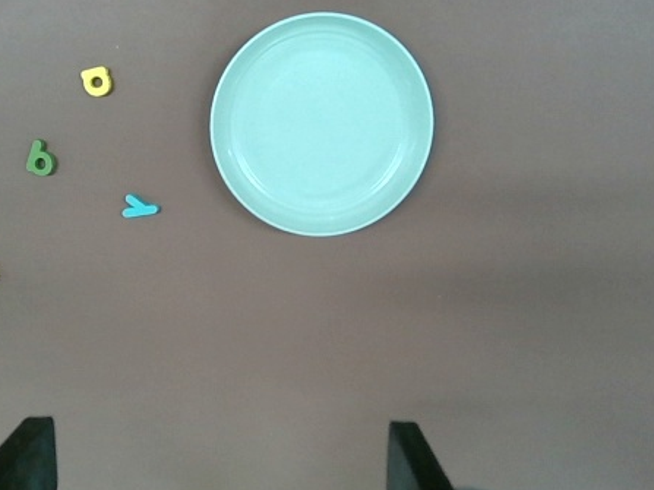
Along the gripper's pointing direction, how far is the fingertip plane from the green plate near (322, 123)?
Roughly 37.6cm.
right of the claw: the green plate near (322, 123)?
Yes.
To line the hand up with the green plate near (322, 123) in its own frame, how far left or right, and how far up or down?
6.8cm to the right / 11.3cm up.
